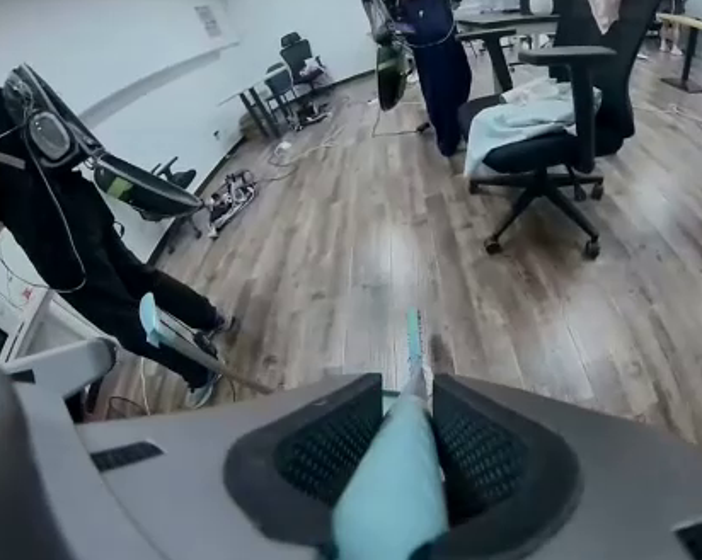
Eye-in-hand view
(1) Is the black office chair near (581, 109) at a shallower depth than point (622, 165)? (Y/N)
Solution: Y
